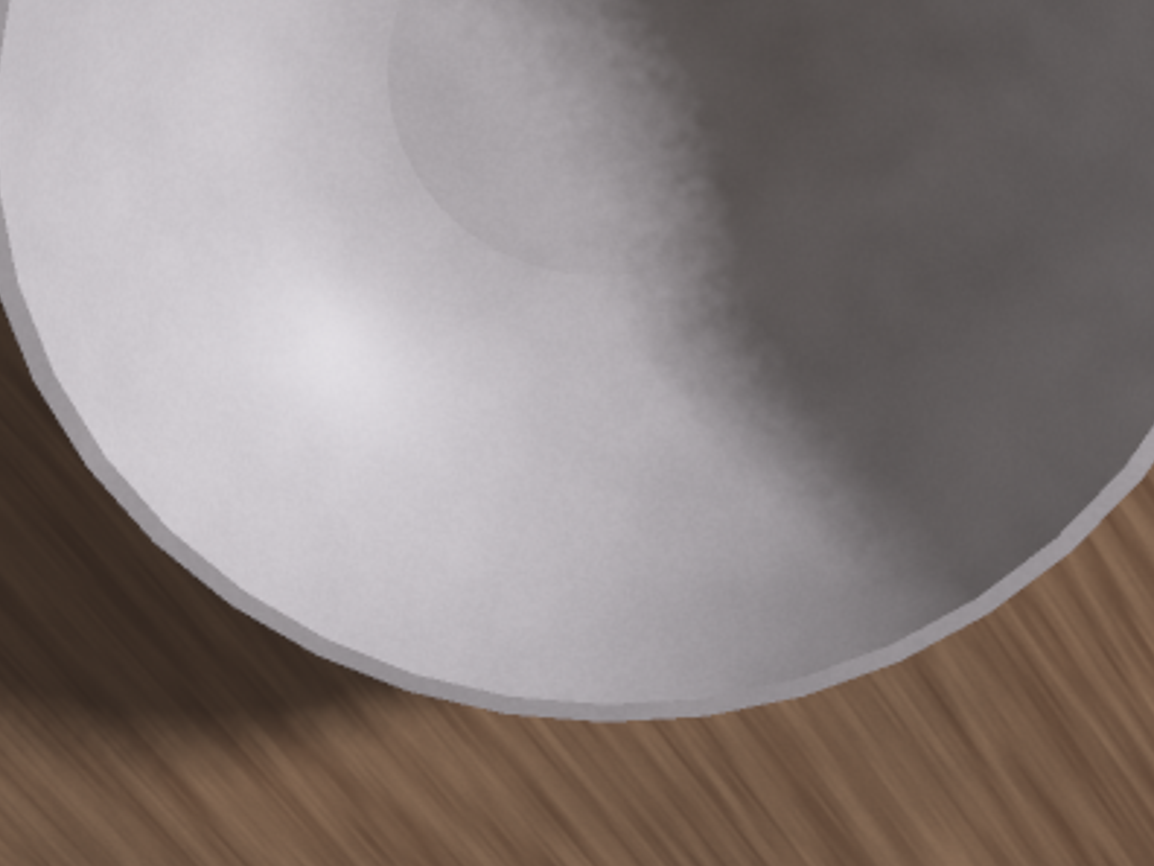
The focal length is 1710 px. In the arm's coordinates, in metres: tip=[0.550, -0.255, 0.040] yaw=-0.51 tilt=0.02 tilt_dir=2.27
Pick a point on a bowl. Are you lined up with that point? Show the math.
Bowl: at (627, 106)
Where the gripper would land: (560, 124)
Error right in the image ~ 0.010 m
Error up in the image ~ 0.003 m
Image right, in the arm's axes = (cos(yaw), sin(yaw)) = (cos(-0.51), sin(-0.51)) = (0.873, -0.488)
Image up, in the arm's axes = (-sin(yaw), cos(yaw)) = (0.488, 0.873)
Move = error right * image right + error up * image up = 0.010 * (0.873, -0.488) + 0.003 * (0.488, 0.873) = (0.010, -0.002) m
Goal = tip + move = (0.550, -0.255) + (0.010, -0.002) = (0.560, -0.257) m
Length of the move = sqrt(0.010**2 + (-0.002)**2) = 0.010 m
Lined up (within 0.02 m)? 0.010 < 0.02, so yes
